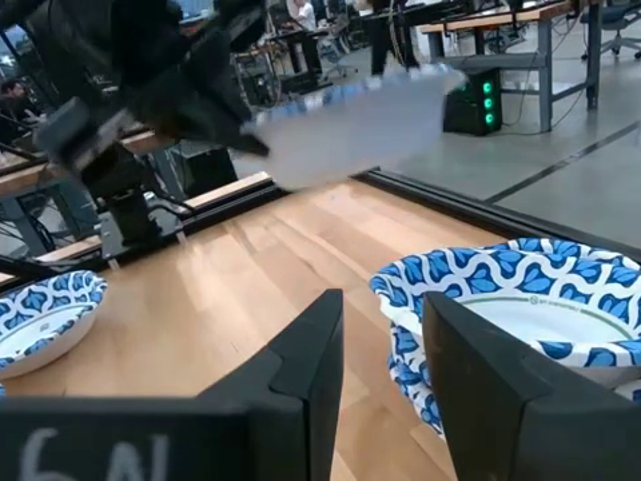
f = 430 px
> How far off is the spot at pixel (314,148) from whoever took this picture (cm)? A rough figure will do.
approximately 26 centimeters
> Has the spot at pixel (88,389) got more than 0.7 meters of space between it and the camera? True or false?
false
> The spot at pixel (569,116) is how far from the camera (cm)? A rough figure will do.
approximately 312 centimeters
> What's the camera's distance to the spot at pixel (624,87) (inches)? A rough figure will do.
approximately 133 inches
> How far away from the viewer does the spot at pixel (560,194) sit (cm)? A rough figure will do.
approximately 220 centimeters
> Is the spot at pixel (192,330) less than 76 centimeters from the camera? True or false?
true
